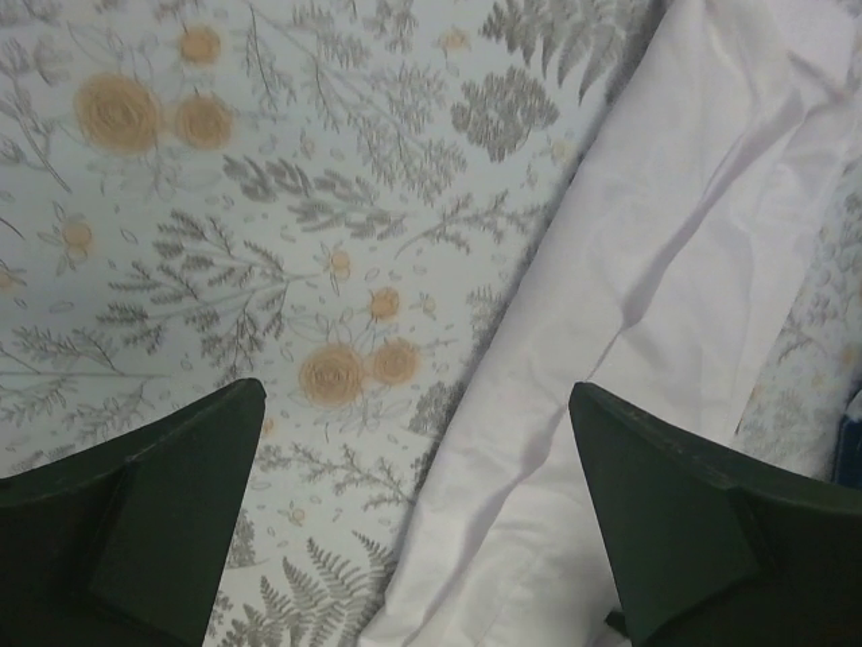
the white cloth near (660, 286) lateral position vs fingertips (cm) ... 18 right
forward distance from the fingertips along the gripper's axis to the white cloth (cm) ... 20
